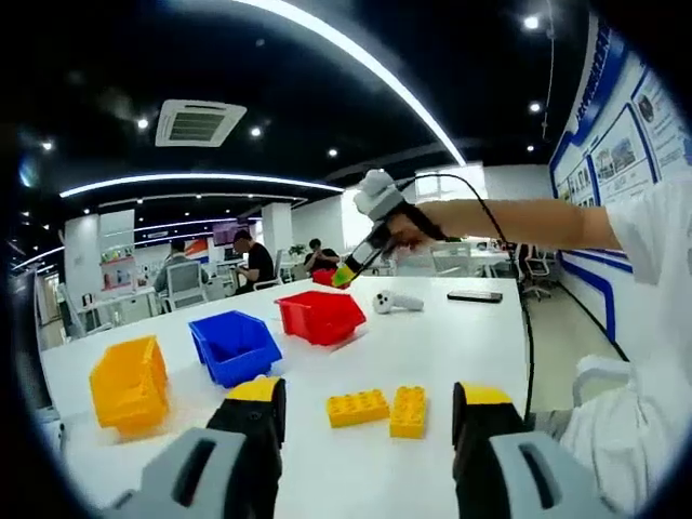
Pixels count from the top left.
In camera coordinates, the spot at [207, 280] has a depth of 229 centimetres.
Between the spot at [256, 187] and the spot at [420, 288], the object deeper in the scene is the spot at [256, 187].
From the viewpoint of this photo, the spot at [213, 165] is 300 centimetres away.
